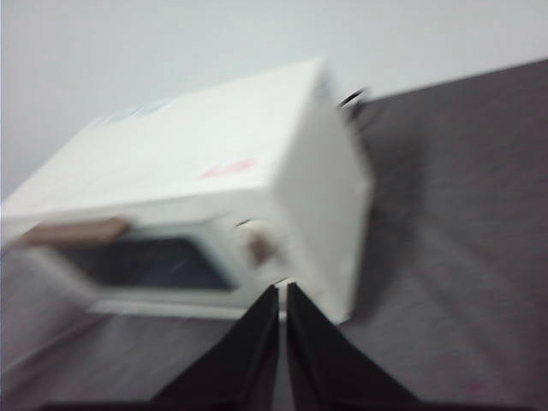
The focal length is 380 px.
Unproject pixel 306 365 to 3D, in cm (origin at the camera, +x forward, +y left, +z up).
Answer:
(8.0, -0.5, -3.3)

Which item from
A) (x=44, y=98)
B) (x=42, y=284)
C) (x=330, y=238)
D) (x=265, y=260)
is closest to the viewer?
(x=265, y=260)

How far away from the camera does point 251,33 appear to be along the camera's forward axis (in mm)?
675

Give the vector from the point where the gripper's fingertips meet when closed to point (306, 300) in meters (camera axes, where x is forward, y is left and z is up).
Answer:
(-0.014, -0.006, 0.003)

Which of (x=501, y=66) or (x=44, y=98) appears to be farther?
(x=44, y=98)

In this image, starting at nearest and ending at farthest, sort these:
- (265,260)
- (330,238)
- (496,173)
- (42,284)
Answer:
(265,260)
(330,238)
(496,173)
(42,284)

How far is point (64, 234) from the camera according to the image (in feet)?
1.147

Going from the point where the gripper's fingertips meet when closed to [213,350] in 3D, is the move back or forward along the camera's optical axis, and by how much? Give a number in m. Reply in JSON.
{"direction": "back", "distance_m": 0.041}

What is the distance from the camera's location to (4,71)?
79.7 centimetres

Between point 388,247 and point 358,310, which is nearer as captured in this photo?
point 358,310

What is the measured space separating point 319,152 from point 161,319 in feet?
1.015

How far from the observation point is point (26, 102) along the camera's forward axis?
2.768 feet

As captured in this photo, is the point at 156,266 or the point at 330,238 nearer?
the point at 330,238

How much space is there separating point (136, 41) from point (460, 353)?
0.708 metres

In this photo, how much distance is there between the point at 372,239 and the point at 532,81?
35.5 centimetres

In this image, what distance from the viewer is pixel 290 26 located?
2.148 feet

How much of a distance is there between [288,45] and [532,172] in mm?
434

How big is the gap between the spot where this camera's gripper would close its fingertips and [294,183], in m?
0.170

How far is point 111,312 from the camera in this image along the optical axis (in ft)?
1.779

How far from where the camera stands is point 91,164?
0.416 metres

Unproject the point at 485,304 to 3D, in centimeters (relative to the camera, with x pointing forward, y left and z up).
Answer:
(34.9, -18.3, -9.0)

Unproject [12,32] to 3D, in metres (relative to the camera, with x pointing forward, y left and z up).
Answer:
(0.737, 0.515, 0.330)

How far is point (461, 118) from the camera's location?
22.09 inches

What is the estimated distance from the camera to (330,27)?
2.108ft

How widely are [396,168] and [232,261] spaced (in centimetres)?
29.8

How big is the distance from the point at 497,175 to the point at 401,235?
0.134m

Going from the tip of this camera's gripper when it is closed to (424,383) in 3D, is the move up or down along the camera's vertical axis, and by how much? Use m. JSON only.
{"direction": "down", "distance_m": 0.118}
